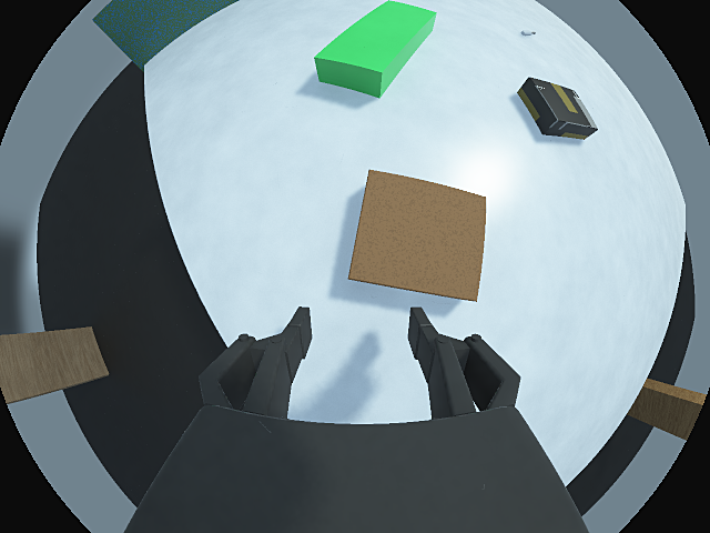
Could you estimate how far point <216, 129> is from the camera?
A. 37.8 cm B. 17.3 cm C. 82.6 cm
Answer: B.
Check whether point <364, 302> lies at a greater depth than the box @ <419, 237>.
A. No B. Yes
Answer: B.
I'd like to know the distance between the block @ <375, 48> and point <216, 129>.
A. 16.7 cm B. 30.8 cm
Answer: A.
How far away does the block @ <375, 48> sit from the point where this was shot?
A. 14.0 cm B. 26.0 cm C. 7.6 cm D. 4.1 cm
Answer: A.
the camera and point <265, 261> less than 8 cm apart?
A. Yes B. No
Answer: B.
What's the distance to point <334, 7> from the camera position?
A. 18.8 cm B. 39.7 cm C. 83.9 cm D. 177.0 cm
Answer: A.
